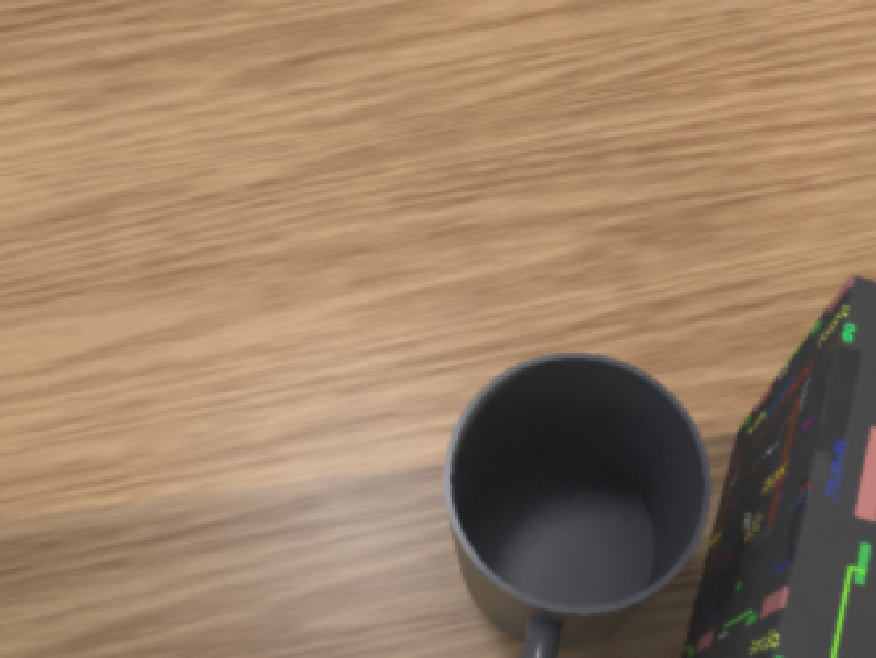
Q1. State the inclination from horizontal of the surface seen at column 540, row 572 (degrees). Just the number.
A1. 0

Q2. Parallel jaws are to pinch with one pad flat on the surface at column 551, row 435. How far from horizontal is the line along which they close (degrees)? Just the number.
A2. 1

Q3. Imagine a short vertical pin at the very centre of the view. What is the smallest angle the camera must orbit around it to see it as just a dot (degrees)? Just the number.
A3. 24

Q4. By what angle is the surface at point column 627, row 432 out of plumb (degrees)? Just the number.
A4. 0

